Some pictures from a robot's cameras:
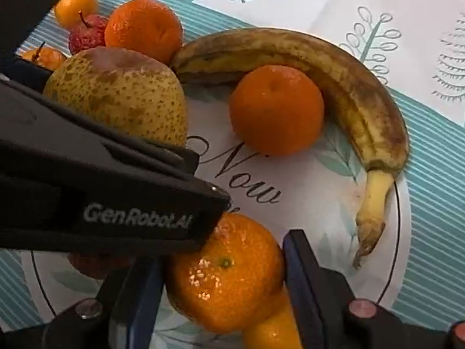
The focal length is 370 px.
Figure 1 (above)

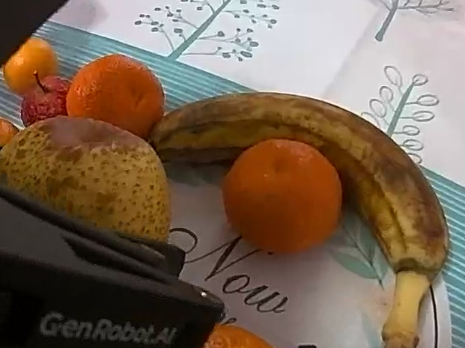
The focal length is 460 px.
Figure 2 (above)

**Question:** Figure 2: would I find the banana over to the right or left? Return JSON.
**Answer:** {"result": "right"}

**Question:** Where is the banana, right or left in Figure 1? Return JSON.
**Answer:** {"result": "right"}

